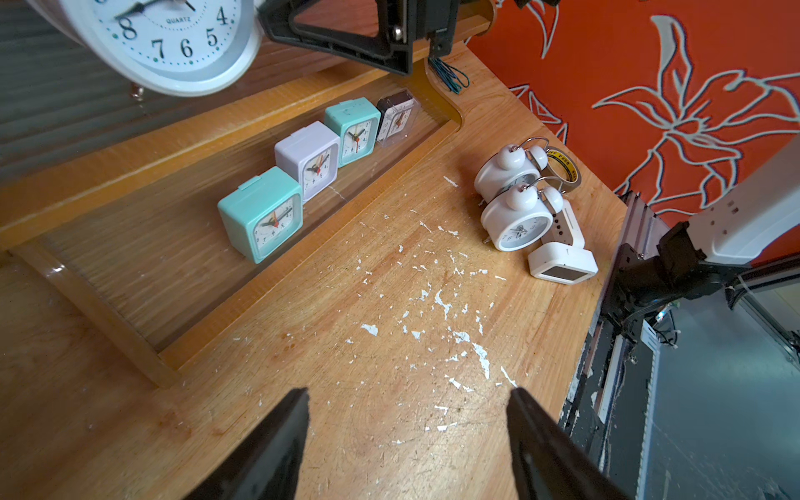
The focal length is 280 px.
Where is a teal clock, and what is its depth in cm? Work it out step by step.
Position in the image: (262, 209)
Edge pixels: (229, 239), (299, 185)
Size in the image = sqrt((299 - 229)^2 + (239 - 185)^2) = 88 px
True size ≈ 7.2 cm
Distance = focal length * true size / size in the image = 280 * 7.2 / 88 = 22.9 cm
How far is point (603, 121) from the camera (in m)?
0.662
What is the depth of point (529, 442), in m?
0.084
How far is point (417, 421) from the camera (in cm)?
27.2
